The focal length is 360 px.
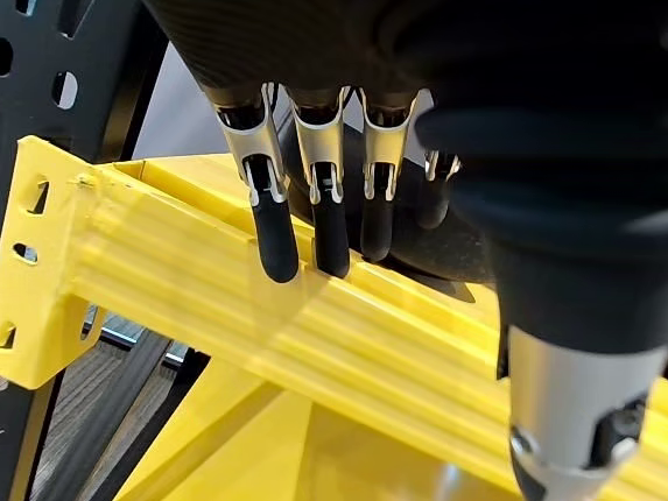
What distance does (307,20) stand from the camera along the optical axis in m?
0.06

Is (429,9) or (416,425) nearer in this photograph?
(429,9)

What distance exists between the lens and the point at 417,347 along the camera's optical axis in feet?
0.45

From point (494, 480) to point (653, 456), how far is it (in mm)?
56

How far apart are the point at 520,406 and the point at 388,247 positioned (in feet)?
0.36

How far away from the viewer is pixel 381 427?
0.489 feet

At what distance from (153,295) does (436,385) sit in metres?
0.11

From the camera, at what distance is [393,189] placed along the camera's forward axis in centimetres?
15.0

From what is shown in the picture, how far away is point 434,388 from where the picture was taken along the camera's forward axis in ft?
0.47

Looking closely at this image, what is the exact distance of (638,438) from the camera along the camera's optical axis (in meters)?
0.06

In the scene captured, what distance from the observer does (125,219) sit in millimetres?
127

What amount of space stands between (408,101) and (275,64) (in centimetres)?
5.8

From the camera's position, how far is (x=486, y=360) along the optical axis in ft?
0.45

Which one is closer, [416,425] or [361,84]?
[361,84]

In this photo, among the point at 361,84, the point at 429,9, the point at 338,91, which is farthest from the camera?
the point at 338,91

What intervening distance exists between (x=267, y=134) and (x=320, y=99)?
21 mm

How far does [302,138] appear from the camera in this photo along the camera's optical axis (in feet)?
0.42

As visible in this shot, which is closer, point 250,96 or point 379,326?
point 250,96

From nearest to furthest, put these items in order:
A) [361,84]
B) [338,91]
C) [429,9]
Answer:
[429,9]
[361,84]
[338,91]

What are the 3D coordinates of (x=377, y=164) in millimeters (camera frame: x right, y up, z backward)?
(16, 32, -142)

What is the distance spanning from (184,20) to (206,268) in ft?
0.25

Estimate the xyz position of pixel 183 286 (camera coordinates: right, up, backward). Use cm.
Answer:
(-5.2, -1.3, -12.9)

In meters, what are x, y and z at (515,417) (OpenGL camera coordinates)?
(0.034, -0.032, -0.066)
